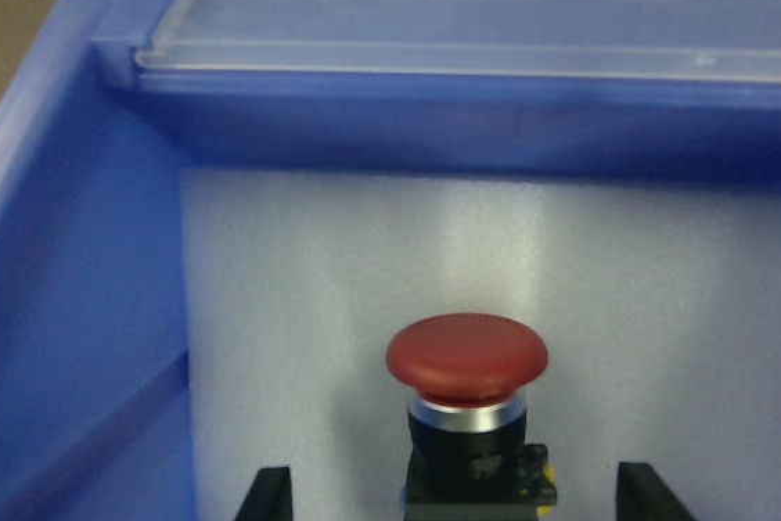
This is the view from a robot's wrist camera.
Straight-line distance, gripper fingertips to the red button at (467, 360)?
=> around 3.7 cm
